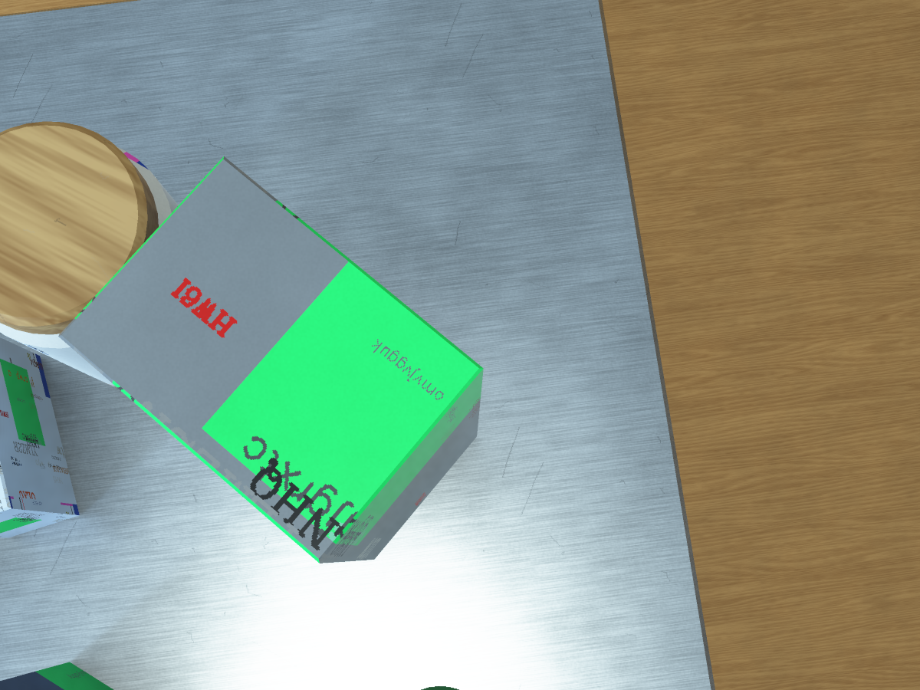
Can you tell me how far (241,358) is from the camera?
264 millimetres

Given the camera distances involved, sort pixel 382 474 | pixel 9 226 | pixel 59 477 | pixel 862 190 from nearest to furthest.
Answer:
1. pixel 382 474
2. pixel 9 226
3. pixel 59 477
4. pixel 862 190

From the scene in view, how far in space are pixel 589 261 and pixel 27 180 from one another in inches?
8.70

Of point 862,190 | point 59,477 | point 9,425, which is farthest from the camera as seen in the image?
point 862,190

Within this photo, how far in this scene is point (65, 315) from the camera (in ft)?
0.944

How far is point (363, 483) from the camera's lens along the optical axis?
25.8 centimetres

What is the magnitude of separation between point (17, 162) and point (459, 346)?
0.186 meters

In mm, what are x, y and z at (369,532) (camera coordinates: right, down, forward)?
(-26, 55, 310)

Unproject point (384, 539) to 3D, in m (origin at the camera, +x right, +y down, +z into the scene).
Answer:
(-0.027, 0.069, 0.380)

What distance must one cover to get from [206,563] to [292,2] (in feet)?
0.775

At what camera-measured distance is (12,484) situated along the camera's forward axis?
14.10 inches

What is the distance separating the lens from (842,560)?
3.461 ft

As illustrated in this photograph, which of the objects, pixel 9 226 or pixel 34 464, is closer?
pixel 9 226

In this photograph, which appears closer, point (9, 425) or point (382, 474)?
point (382, 474)

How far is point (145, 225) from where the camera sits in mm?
293

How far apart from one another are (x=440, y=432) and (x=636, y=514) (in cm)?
15.5

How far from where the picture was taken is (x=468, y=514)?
1.355 feet

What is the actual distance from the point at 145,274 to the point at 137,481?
170mm

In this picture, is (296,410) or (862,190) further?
(862,190)

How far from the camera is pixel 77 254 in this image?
29.0cm

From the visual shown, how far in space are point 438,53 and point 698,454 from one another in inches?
28.09

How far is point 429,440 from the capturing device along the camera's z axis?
0.275 metres

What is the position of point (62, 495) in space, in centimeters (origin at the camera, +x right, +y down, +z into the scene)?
(-15.0, 5.7, 40.1)
